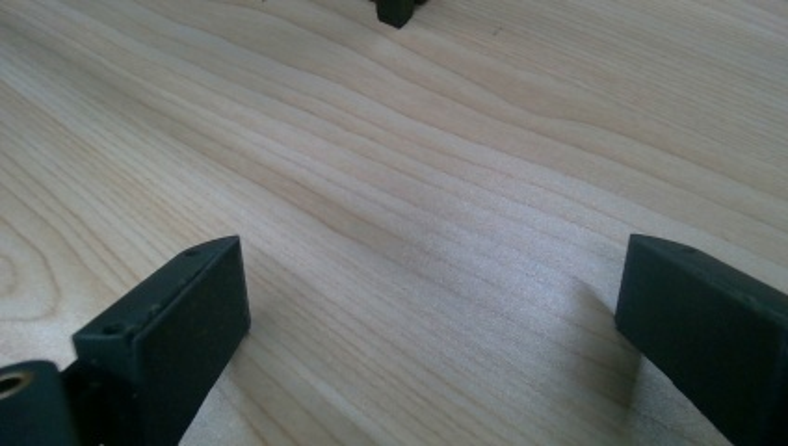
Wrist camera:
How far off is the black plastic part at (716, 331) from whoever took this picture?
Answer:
approximately 7.1 cm
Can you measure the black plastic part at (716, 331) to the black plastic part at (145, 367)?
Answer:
approximately 9.6 cm
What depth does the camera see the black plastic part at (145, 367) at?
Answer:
approximately 6.1 cm
